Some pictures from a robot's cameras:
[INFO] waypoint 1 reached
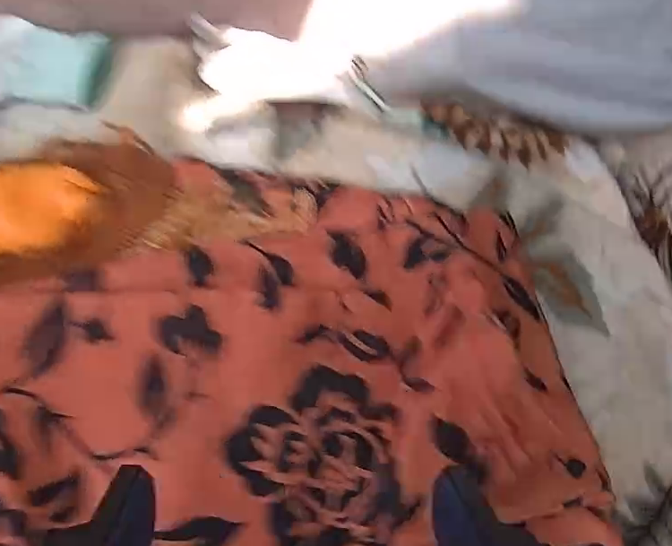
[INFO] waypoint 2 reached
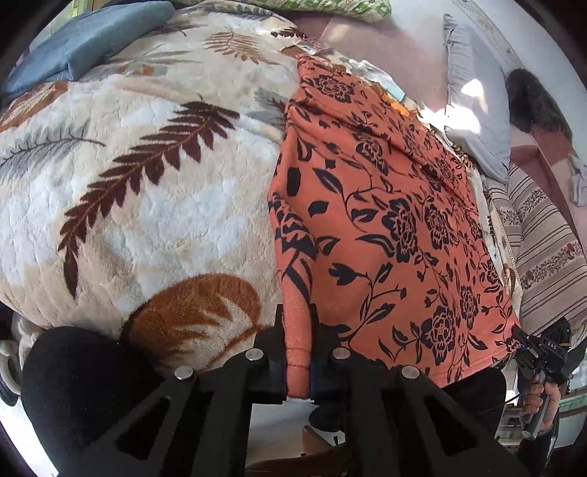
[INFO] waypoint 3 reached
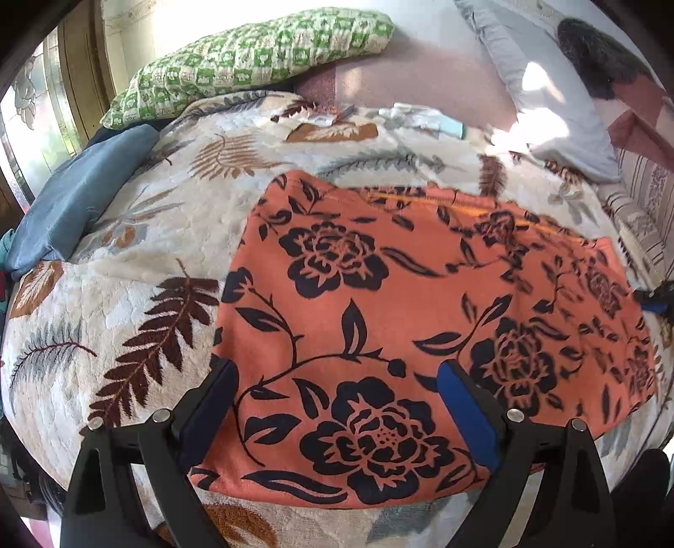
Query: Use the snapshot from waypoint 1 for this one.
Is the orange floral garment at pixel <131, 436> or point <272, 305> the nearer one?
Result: The orange floral garment at pixel <131, 436>.
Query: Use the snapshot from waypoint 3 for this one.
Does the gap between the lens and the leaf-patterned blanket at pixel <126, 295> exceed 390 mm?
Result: No.
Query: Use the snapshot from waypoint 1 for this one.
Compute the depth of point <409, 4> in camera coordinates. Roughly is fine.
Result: Roughly 288 mm.
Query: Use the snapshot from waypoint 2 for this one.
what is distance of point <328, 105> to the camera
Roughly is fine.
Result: Roughly 250 mm.
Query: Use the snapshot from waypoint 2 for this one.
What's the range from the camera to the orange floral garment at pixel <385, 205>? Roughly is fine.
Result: Roughly 213 mm.
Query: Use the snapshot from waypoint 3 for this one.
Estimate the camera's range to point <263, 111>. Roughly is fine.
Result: Roughly 415 mm.
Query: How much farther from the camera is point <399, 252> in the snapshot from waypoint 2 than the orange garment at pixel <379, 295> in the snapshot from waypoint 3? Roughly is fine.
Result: 45 mm.
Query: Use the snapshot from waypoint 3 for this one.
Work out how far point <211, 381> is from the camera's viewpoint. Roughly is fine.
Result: Roughly 88 mm.
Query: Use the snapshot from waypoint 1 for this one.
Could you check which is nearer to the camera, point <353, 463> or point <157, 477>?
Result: Point <157, 477>.
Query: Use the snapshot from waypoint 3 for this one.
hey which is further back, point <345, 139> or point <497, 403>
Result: Point <345, 139>.
